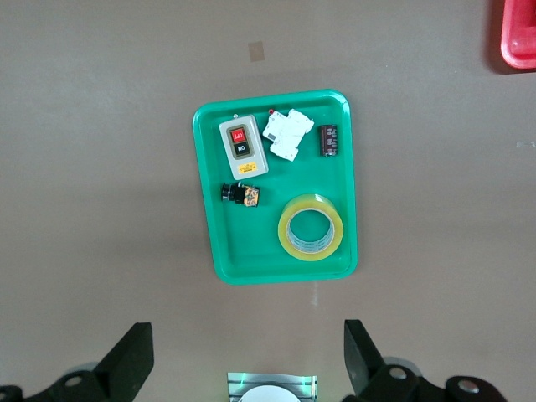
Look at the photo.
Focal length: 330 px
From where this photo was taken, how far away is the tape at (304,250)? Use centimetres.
56.7 centimetres
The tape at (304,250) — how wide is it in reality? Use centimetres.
10.9 centimetres
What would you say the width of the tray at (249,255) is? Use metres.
0.261 metres
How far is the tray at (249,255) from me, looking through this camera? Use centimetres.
62.6 centimetres
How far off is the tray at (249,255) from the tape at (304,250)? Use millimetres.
116 millimetres
